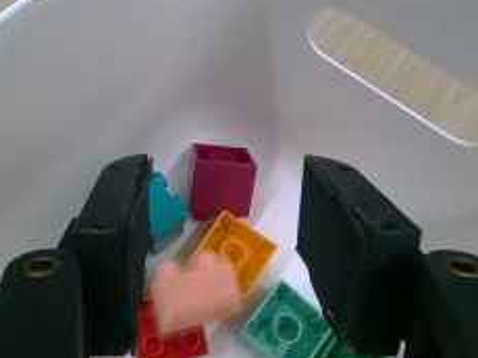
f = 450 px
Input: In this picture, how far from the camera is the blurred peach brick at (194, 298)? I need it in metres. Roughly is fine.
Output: Around 0.16 metres
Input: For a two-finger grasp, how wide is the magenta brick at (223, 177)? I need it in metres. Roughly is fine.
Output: Around 0.03 metres
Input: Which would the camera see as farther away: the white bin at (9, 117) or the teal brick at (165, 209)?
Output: The teal brick
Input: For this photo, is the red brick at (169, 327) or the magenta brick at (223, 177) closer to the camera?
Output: The red brick
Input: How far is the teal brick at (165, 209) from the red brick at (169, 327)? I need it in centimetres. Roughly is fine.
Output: Around 6 centimetres
